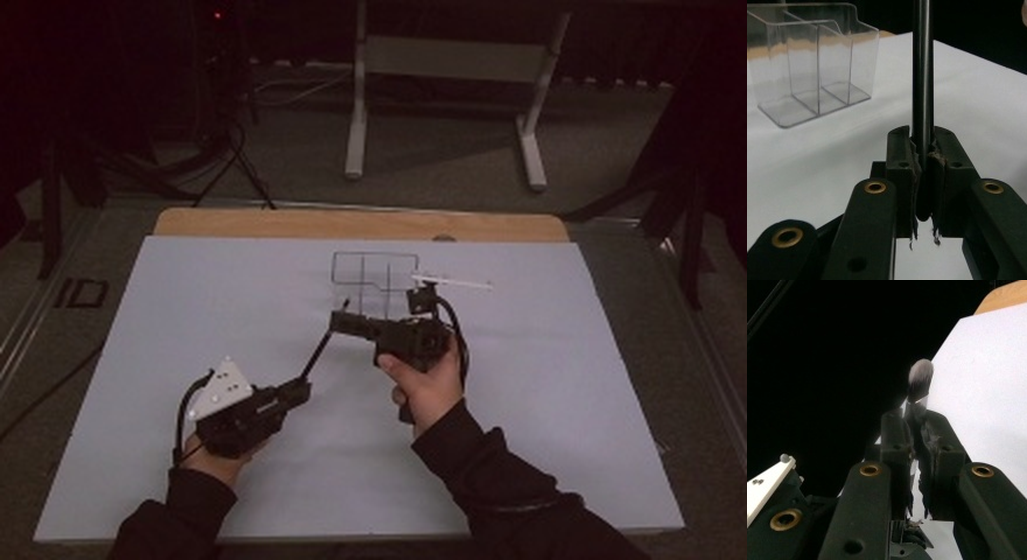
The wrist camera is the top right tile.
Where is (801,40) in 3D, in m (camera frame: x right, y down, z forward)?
(-0.075, -0.087, 0.223)

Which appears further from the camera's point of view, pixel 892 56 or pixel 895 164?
pixel 892 56

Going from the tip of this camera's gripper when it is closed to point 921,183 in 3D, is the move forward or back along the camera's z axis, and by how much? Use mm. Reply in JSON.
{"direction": "back", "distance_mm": 27}

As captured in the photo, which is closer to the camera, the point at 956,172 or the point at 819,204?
the point at 956,172

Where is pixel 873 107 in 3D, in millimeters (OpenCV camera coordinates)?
(-17, -40, 318)

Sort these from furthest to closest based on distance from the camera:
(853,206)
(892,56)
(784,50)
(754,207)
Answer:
(892,56) → (784,50) → (754,207) → (853,206)

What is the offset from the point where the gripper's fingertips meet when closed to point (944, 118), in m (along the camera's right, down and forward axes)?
(0.061, -0.035, 0.209)

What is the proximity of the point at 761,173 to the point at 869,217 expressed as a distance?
7.08 inches

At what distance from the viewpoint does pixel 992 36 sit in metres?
0.657

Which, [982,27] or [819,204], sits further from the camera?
[982,27]

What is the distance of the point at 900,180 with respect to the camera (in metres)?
0.075

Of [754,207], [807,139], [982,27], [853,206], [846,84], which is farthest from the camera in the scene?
[982,27]

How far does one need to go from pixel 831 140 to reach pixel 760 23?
11.6 cm

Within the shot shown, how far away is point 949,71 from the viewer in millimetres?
455

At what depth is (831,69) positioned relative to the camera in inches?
10.33

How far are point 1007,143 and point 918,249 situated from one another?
0.618ft

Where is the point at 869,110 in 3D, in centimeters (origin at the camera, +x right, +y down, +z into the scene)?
(-2.0, -3.6, 31.2)

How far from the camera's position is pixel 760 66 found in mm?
239

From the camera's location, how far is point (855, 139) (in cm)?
26.4

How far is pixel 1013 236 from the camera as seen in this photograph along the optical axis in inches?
2.08

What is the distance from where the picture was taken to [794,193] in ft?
0.653

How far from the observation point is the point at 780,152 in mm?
233

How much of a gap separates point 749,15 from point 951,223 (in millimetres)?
231

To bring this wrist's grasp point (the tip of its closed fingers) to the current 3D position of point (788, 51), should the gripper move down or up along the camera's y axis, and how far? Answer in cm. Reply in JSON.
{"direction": "up", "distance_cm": 8.4}

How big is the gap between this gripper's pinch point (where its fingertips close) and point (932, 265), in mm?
95

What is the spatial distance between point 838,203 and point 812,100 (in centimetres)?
12.2
